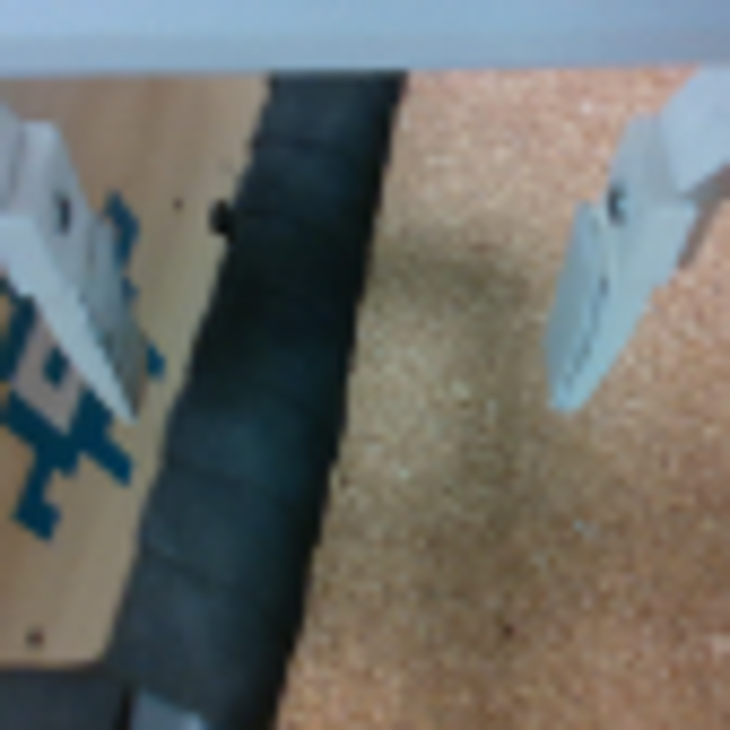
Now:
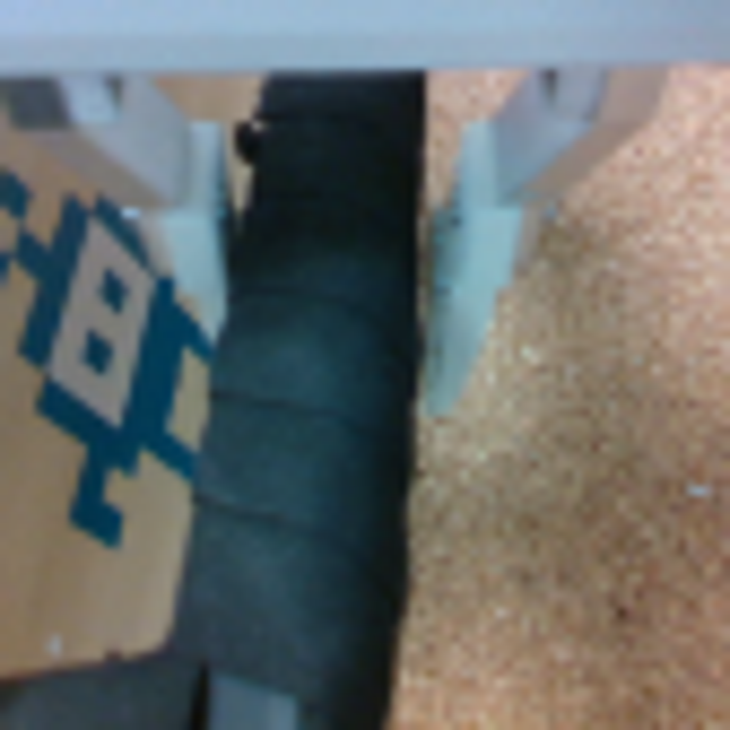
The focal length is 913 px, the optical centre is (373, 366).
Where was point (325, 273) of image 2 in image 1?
[271, 361]
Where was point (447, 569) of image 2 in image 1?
[359, 572]
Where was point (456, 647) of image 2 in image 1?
[357, 644]
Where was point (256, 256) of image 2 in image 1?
[213, 335]
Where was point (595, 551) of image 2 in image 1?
[490, 573]
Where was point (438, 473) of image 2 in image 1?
[363, 485]
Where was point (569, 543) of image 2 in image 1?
[469, 563]
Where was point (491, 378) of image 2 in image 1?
[421, 404]
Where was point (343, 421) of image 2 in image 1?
[271, 495]
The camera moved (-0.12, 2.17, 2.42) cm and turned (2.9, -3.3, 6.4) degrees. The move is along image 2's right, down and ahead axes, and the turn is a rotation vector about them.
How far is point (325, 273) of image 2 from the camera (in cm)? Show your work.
Same point in image 1: (271, 361)
Lens distortion: small
With the camera's turn undone = (271, 361) rotated by (-2.9, 3.3, -6.4) degrees = (326, 416)
Shift in y = 416 − 273 = 143 px
Pixels from centre = 416 − 366 = 50 px
Depth = (focal length × move down − pixels from centre × move ahead) / shift = (913 × 2.17 − 50 × 2.42) / 143 = (1981.21 − 121) / 143 = 1860.21 / 143 = 13.0 cm
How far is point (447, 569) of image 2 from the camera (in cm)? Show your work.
Same point in image 1: (359, 572)
Lens distortion: small
With the camera's turn undone = (359, 572) rotated by (-2.9, 3.3, -6.4) degrees = (438, 619)
Shift in y = 619 − 569 = 50 px
Pixels from centre = 619 − 366 = 253 px
Depth = (focal length × move down − pixels from centre × move ahead) / shift = (913 × 2.17 − 253 × 2.42) / 50 = (1981.21 − 612.26) / 50 = 1368.95 / 50 = 27.4 cm
